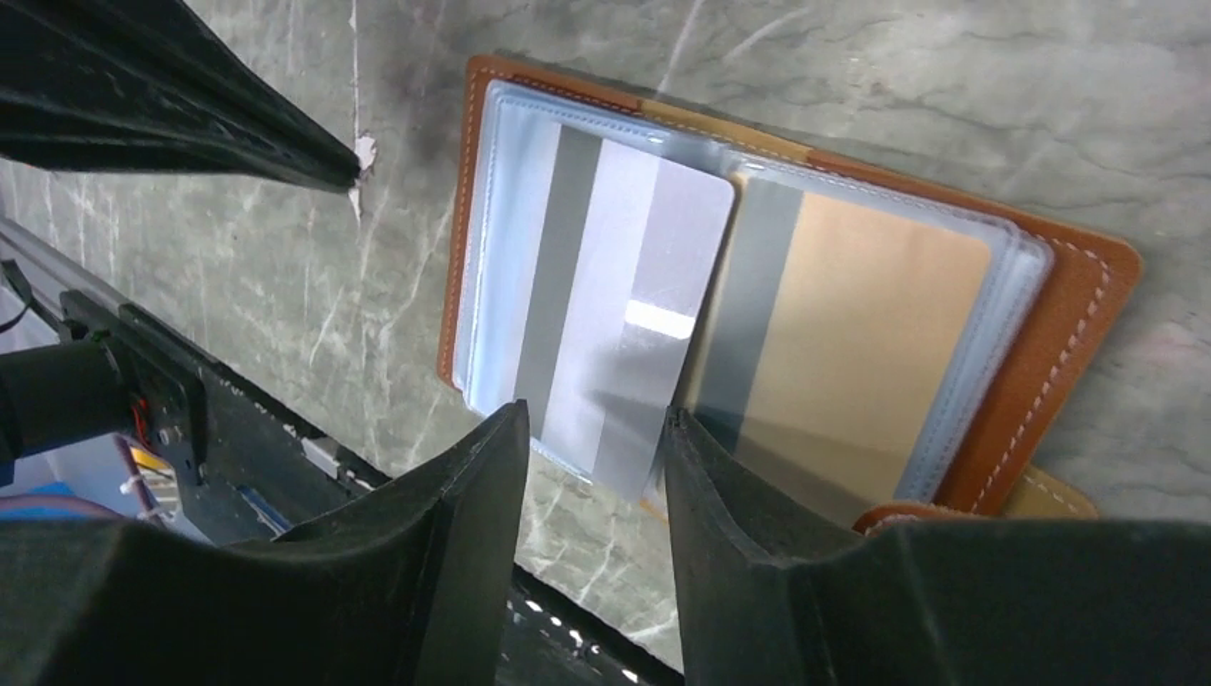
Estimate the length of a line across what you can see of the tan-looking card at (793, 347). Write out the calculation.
Real span ≈ 4.9 cm
Edges: (708, 323), (936, 387)
Span in pixels = sqrt((936 - 708)^2 + (387 - 323)^2) = 237 px
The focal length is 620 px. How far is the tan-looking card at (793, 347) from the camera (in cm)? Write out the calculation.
Depth = focal length * real span / span in pixels = 620 * 4.9 / 237 = 12.8 cm
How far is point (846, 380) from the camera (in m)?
0.13
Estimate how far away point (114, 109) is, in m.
0.13
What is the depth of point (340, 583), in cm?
4.8
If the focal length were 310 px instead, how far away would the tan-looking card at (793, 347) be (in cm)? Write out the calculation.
Depth = focal length * real span / span in pixels = 310 * 4.9 / 237 = 6.4 cm
